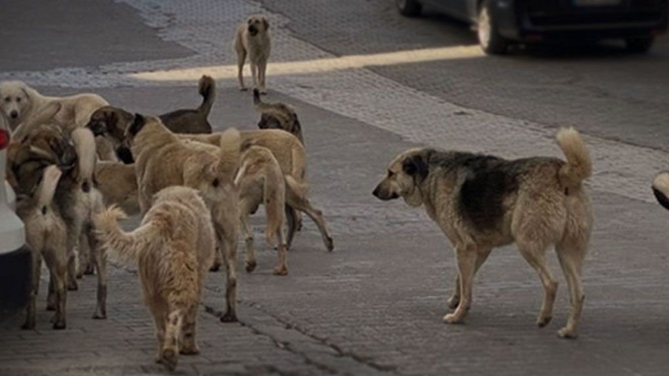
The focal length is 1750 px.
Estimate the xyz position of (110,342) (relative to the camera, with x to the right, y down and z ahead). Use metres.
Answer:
(-1.21, 0.83, 9.48)

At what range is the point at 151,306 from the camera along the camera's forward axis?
8.81 meters

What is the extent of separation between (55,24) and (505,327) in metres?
15.3

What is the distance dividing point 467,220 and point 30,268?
3.03m

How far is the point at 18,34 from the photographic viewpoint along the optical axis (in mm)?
23579

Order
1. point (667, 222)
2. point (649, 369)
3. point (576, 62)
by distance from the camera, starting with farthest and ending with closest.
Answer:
1. point (576, 62)
2. point (667, 222)
3. point (649, 369)

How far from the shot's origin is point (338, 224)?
1388 cm

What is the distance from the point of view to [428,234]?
1345cm

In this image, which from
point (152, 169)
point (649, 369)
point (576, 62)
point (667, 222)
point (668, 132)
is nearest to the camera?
point (649, 369)

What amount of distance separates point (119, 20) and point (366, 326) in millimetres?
15011

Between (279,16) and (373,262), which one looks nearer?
(373,262)

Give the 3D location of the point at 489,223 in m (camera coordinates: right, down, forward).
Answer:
(0.89, 0.20, 10.02)

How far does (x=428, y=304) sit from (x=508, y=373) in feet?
6.85

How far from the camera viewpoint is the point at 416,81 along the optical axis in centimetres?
2109

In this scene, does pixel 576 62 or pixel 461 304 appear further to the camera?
pixel 576 62

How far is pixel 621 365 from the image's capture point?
900 cm

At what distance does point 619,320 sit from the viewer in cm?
1025

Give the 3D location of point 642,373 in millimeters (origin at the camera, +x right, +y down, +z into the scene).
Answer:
(1551, 931, 8811)

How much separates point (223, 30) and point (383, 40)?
2.18 meters

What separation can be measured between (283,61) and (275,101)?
9.31ft

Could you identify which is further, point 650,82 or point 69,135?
point 650,82

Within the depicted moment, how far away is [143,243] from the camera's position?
29.0 ft

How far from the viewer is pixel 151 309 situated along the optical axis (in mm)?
8813
